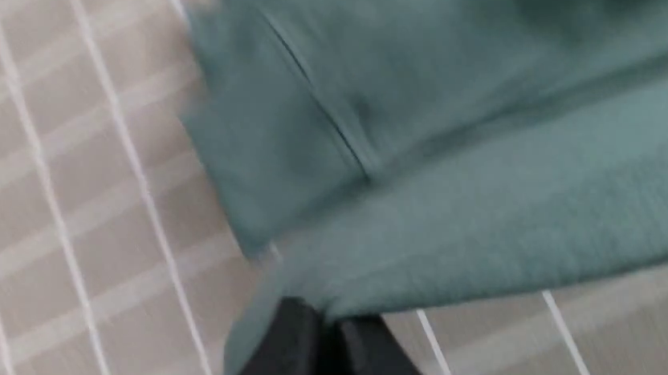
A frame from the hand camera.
For the spot at pixel 652,372 and the spot at pixel 103,98, whose distance to the camera is larger?
the spot at pixel 103,98
What distance is the spot at pixel 250,194 from the camera at?
32.2 cm
Which is farther out, the spot at pixel 478,356 or the spot at pixel 148,105?
the spot at pixel 148,105
camera to the spot at pixel 248,2 distance pls
33.6 cm
Please give distance of the spot at pixel 397,323 from the spot at pixel 248,2.
16.1 cm
depth from camera for the spot at pixel 397,323
30.0 cm
